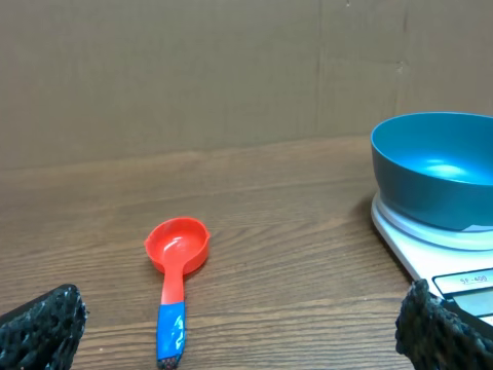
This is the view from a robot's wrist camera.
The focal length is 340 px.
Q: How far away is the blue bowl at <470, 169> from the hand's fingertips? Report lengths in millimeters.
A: Approximately 388 millimeters.
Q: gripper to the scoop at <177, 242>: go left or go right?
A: For the scoop at <177, 242>, it's left.
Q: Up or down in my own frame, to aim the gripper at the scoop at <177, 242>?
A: The gripper should go down.
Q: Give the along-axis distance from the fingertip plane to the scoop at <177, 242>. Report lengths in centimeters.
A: It's 23.1 centimeters.
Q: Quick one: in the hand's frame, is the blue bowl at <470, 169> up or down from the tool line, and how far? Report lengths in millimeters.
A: Move 78 millimeters down.
